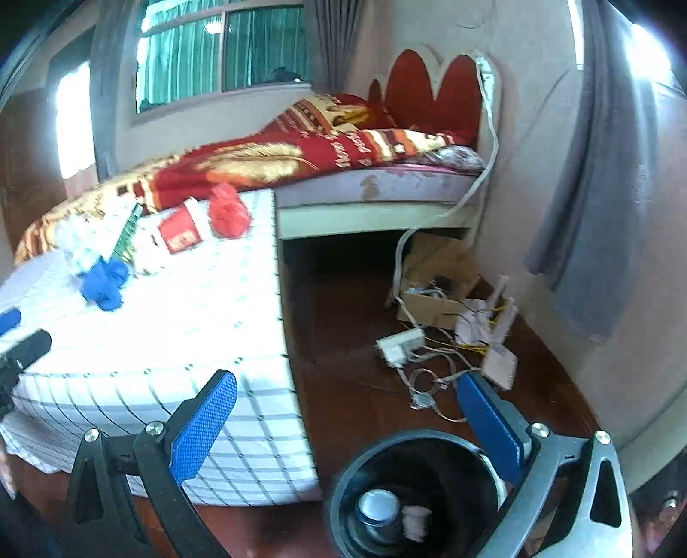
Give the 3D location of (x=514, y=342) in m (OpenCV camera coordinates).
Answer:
(0.584, 0.160, 0.771)

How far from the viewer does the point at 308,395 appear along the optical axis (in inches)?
25.43

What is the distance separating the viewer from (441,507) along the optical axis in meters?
0.363

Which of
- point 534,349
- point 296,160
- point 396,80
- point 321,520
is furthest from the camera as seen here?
point 396,80

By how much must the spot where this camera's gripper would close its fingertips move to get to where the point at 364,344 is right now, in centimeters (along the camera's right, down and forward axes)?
(5.3, 11.0, 66.3)

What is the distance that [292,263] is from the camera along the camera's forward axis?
1.135 m

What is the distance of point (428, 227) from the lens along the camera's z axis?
2.852ft

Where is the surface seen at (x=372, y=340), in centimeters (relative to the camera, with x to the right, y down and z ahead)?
(8.1, 13.6, 80.7)

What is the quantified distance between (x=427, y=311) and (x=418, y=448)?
1.706 feet

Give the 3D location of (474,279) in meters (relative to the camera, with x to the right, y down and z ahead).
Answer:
(0.402, -0.052, 0.760)

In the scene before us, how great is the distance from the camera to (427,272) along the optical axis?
0.993 metres

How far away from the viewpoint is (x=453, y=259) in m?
0.961

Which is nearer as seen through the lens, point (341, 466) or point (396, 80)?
point (341, 466)

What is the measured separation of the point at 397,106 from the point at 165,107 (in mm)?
1811

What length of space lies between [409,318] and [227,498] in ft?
2.324

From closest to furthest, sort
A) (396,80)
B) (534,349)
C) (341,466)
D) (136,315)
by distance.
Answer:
(136,315) < (341,466) < (534,349) < (396,80)

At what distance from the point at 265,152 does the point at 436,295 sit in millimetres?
717

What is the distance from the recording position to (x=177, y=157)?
2.682 feet

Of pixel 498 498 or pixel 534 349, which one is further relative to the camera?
pixel 534 349

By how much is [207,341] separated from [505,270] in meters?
0.947

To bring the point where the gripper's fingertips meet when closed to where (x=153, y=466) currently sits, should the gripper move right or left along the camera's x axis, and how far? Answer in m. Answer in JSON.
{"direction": "left", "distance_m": 0.054}

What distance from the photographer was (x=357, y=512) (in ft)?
1.244

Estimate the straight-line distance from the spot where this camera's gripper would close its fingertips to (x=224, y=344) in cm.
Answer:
12.8

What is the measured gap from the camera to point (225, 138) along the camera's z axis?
163.0 centimetres

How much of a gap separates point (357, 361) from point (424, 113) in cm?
114.3

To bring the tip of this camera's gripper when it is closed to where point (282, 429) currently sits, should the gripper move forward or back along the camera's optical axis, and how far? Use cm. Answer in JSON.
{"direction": "forward", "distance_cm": 11.1}
